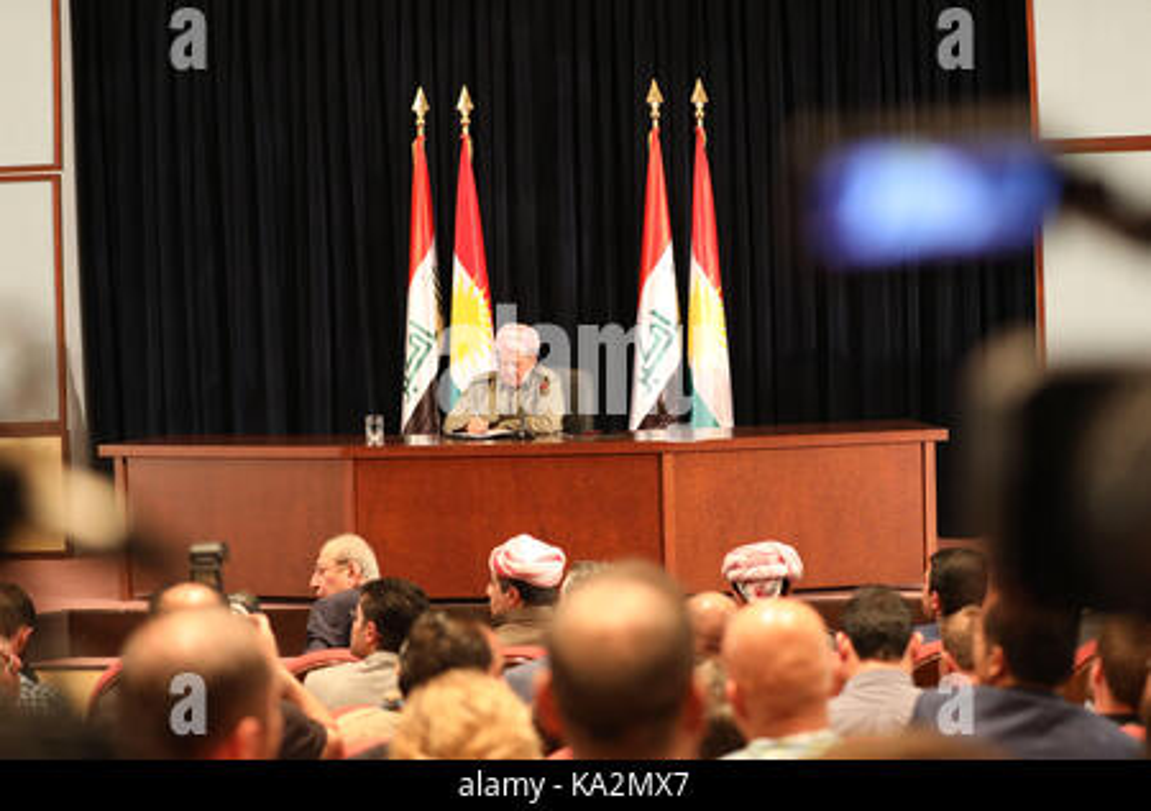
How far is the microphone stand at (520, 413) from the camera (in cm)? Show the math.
Opposite edges: (519, 380), (524, 439)
Real size ≈ 27.9 cm
Size in pixels = √((524 − 519)² + (439 − 380)²) = 59 px
Focal length ≈ 2790 px
Depth = focal length × real size / size in pixels = 2790 × 27.9 / 59 = 1319.3 cm
